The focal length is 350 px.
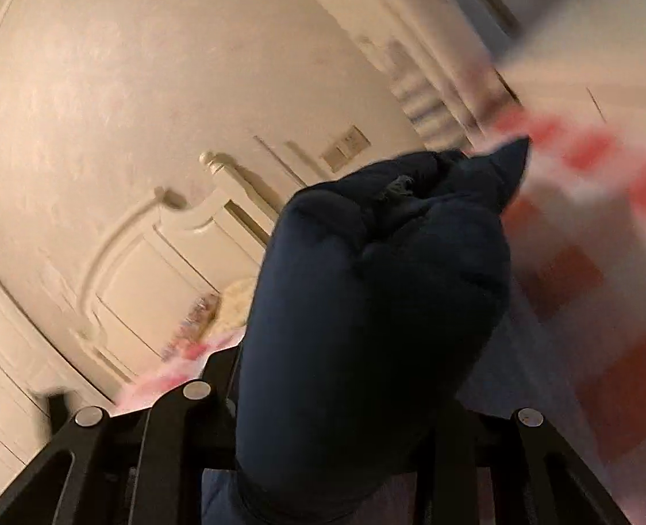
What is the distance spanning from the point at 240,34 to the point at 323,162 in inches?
22.69

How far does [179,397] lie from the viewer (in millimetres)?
77

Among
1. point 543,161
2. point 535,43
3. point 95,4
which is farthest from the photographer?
point 95,4

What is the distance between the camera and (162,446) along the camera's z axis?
0.199 ft

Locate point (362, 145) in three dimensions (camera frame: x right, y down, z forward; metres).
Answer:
(0.147, -0.417, 1.225)

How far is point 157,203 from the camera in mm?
1337

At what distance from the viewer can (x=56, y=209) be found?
146.2cm

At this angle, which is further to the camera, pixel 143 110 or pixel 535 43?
pixel 143 110

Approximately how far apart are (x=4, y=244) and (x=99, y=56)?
1467 millimetres

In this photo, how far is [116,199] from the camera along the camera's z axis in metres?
1.407

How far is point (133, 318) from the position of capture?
5.393 ft

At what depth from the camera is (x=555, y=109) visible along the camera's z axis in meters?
0.378

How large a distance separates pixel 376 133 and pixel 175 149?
79.3 cm

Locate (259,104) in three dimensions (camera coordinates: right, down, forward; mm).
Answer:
(-227, -572, 1186)

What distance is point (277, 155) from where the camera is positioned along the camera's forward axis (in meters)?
1.266

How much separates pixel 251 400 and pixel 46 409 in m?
0.216

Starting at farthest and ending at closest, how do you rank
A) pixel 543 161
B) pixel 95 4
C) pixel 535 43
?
1. pixel 95 4
2. pixel 535 43
3. pixel 543 161

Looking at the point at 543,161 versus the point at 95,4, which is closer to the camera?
the point at 543,161

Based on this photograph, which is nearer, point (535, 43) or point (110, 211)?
point (535, 43)

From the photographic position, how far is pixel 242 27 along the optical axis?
1.052 m

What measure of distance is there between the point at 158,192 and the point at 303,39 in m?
0.829

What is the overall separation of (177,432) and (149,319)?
5.903ft

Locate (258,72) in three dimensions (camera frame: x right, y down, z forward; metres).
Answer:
(-0.227, -0.681, 1.131)
